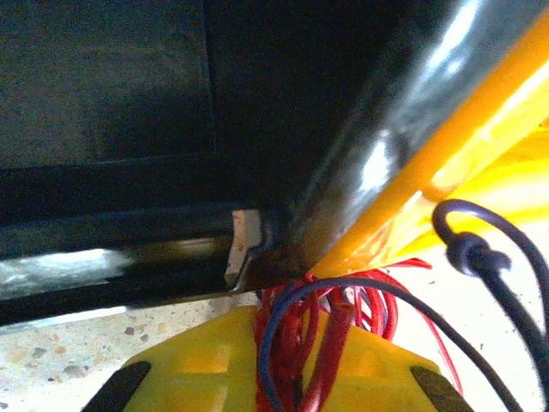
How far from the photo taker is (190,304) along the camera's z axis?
0.312 ft

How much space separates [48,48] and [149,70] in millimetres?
21

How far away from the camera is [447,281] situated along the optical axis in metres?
0.125

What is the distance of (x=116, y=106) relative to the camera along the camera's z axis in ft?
0.260

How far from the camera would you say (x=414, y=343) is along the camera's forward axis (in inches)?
4.92

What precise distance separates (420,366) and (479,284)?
0.086 meters

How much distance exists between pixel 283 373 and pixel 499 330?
0.380 ft

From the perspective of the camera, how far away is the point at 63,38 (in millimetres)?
73

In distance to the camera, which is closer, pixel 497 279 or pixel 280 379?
pixel 497 279

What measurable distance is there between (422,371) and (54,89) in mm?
97

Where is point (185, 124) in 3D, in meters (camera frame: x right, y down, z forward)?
(-0.022, -0.020, 0.084)

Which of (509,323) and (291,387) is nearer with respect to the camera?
(291,387)

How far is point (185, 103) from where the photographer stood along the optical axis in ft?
0.273

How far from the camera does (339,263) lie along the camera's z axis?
0.211 ft

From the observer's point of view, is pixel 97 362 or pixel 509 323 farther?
pixel 509 323

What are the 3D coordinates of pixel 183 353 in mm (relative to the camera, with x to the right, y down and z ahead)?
(-19, 31, 70)

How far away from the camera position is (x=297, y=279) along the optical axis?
0.217 feet

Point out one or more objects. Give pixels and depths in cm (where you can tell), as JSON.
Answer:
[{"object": "black bin", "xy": [102, 87], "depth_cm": 7.8}, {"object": "dark cable", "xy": [467, 253]}]
